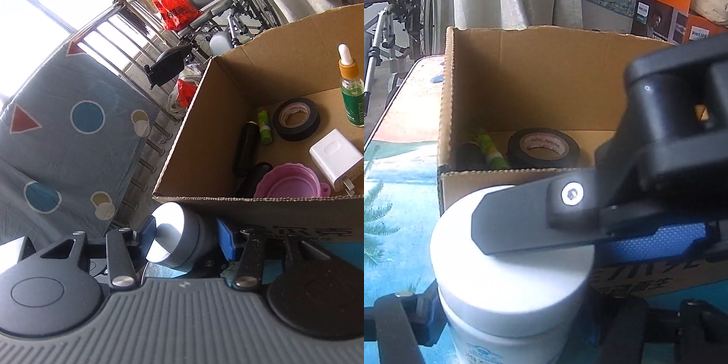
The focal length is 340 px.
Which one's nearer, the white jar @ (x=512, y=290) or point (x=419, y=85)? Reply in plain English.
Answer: Of the white jar @ (x=512, y=290) and point (x=419, y=85), the one in front from the camera's view is the white jar @ (x=512, y=290).
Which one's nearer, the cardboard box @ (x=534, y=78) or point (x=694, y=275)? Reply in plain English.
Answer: Of the cardboard box @ (x=534, y=78) and point (x=694, y=275), the one in front from the camera's view is point (x=694, y=275).
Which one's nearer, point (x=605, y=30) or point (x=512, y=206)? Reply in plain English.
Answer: Of point (x=605, y=30) and point (x=512, y=206), the one in front from the camera's view is point (x=512, y=206).
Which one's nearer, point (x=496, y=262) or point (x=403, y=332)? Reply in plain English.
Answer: Of point (x=496, y=262) and point (x=403, y=332), the one in front from the camera's view is point (x=403, y=332).
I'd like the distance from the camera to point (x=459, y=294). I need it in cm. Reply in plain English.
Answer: From where the picture was taken, point (x=459, y=294) is about 9.0cm away.
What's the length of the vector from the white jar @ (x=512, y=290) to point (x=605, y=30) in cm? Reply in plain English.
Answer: A string stretched from the white jar @ (x=512, y=290) to point (x=605, y=30) would measure 209.3cm.
